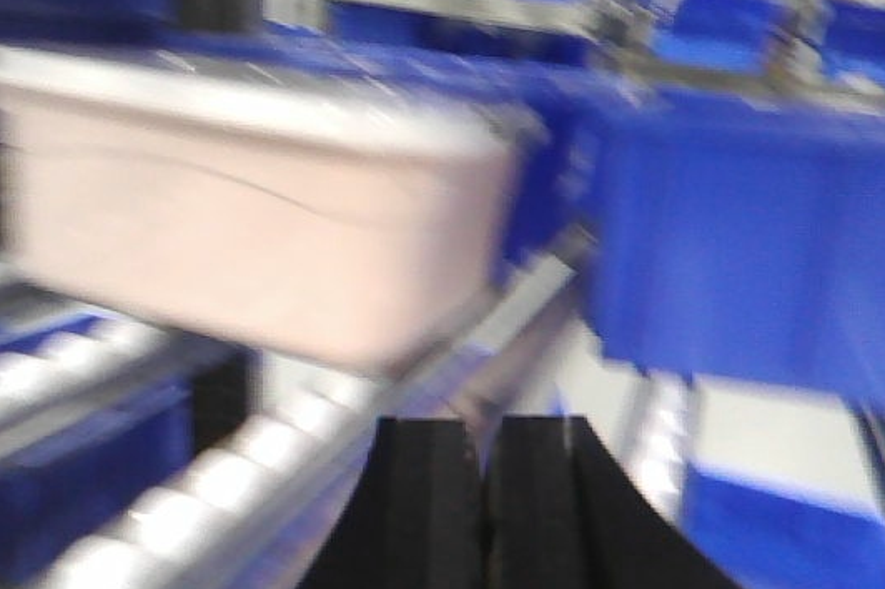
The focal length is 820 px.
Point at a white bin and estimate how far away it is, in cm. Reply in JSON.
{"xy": [318, 225], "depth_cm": 42.3}
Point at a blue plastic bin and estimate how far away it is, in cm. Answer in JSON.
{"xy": [802, 247], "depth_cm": 46.4}
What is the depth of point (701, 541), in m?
1.022
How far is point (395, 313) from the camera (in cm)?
44.3
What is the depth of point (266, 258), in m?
0.440
